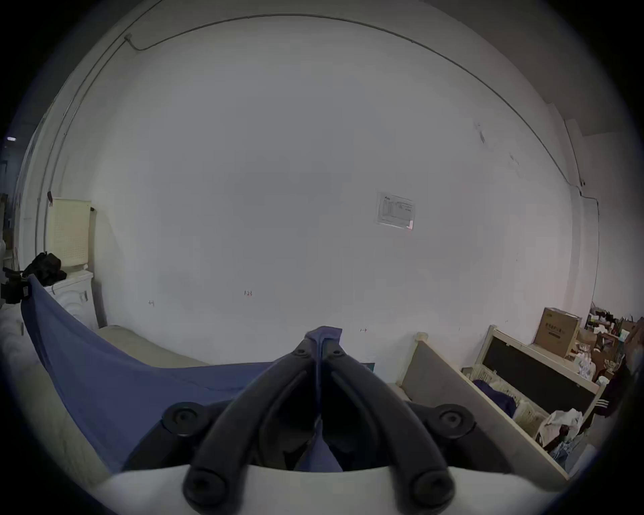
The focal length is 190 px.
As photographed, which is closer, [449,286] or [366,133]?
[366,133]

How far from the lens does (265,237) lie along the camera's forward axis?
0.864 meters

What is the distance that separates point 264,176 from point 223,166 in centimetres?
22.8

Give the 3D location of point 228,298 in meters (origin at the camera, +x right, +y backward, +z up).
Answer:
(-0.469, -0.868, -0.204)

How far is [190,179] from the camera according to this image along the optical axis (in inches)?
30.69

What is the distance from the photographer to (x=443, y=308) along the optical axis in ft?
3.324

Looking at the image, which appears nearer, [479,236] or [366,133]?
[366,133]

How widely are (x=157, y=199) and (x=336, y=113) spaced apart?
108.9 centimetres

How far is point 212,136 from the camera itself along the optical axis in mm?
764

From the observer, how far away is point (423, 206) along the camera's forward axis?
3.075ft

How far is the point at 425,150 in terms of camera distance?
905 mm

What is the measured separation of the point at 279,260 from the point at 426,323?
3.055ft

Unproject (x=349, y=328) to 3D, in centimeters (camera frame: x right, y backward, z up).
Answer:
(14.4, -95.6, -37.4)

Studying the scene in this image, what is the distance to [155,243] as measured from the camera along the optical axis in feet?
2.588

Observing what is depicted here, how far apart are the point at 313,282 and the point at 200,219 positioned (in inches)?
25.56

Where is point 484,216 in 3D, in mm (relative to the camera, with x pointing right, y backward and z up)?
(1125, -991, 287)

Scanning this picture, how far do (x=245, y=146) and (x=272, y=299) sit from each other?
779mm

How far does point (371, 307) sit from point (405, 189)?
2.152 feet

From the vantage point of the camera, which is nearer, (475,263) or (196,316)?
(196,316)

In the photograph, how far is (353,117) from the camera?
0.844 metres

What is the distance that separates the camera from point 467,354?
1088mm
